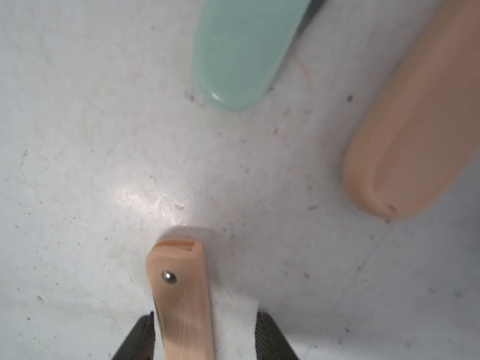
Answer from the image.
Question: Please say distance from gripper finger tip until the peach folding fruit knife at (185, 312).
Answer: 1.3 centimeters.

